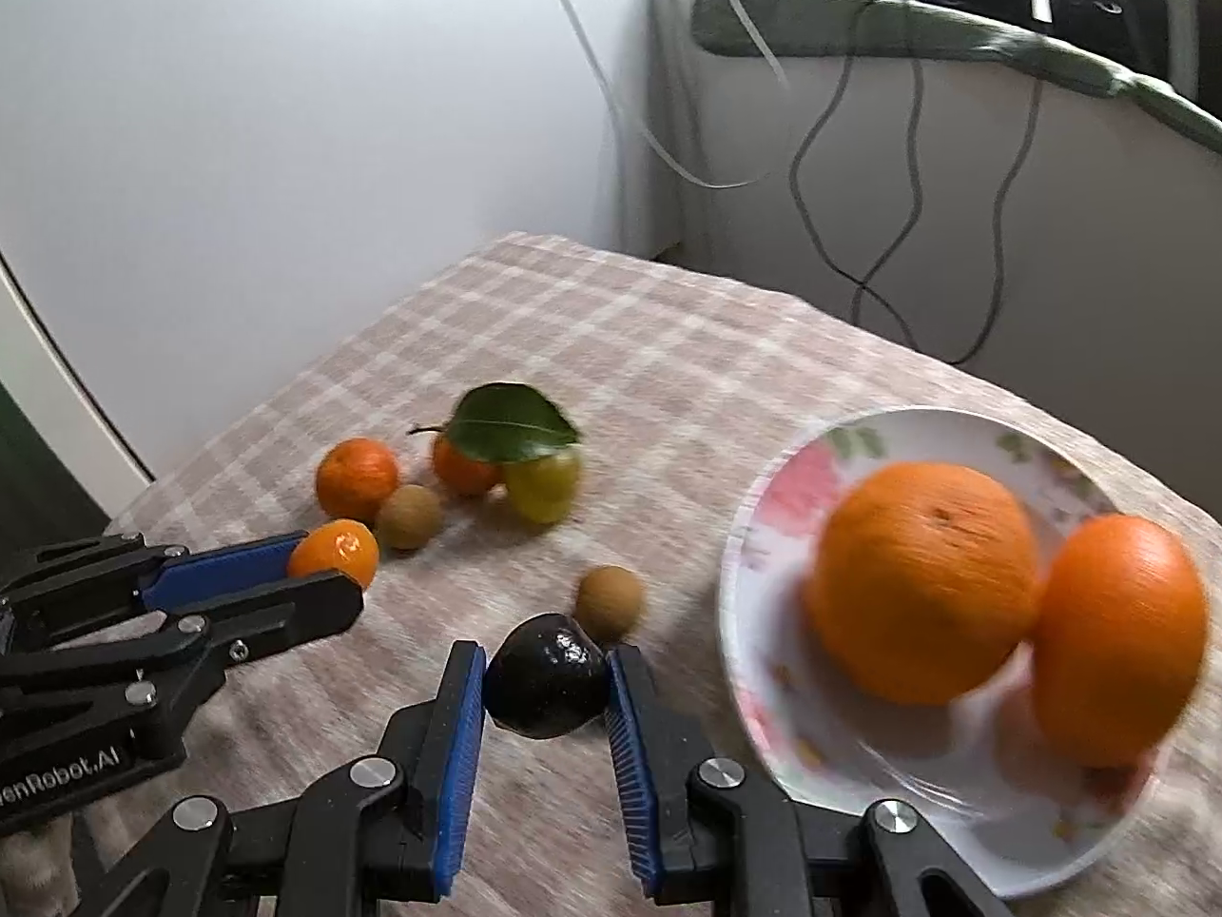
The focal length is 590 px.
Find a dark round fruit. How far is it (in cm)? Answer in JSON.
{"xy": [547, 689], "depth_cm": 11.1}
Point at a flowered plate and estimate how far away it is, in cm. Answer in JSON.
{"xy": [764, 684], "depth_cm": 14.8}
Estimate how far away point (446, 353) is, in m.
0.34
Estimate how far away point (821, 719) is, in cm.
14.7
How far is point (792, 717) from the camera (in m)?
0.14
